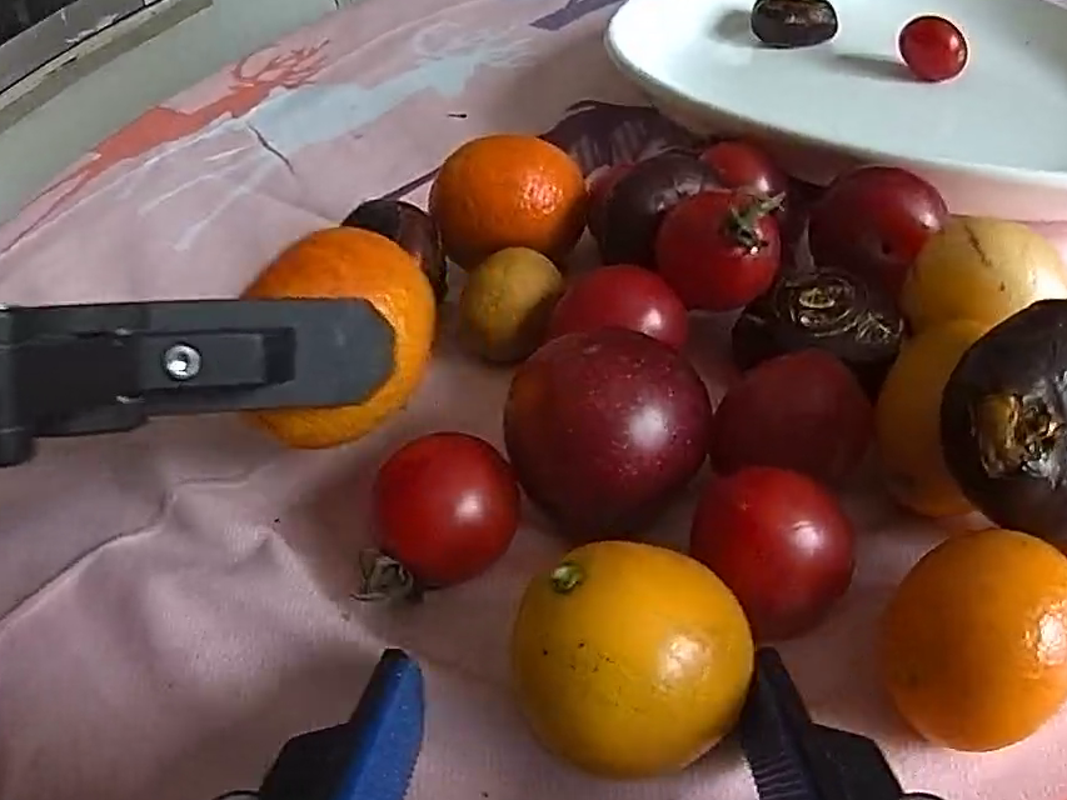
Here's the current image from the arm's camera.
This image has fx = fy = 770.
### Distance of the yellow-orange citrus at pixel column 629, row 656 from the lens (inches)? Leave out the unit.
4.0

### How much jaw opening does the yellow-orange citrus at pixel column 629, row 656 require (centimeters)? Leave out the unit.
3.6

